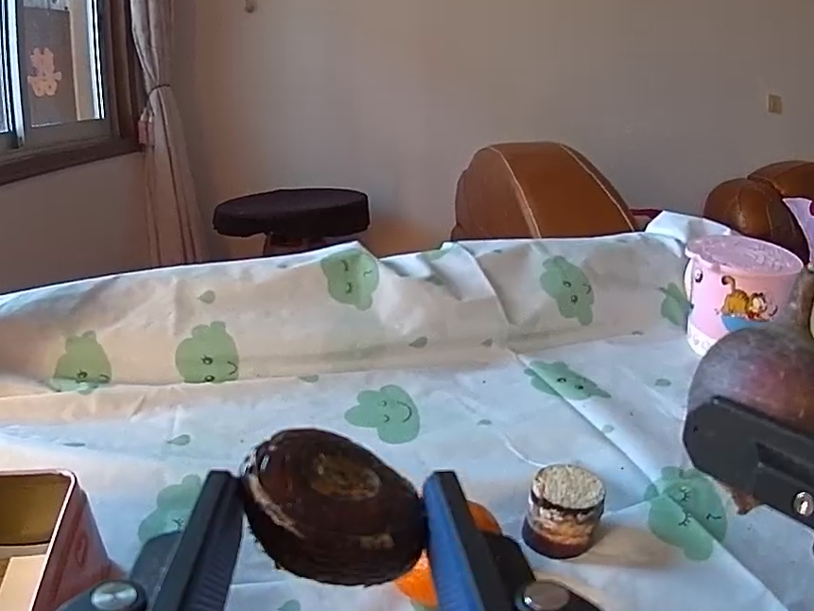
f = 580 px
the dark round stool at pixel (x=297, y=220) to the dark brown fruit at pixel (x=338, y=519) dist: 196.4 cm
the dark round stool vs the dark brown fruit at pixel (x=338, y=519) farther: the dark round stool
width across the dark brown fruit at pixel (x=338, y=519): 3.9 cm
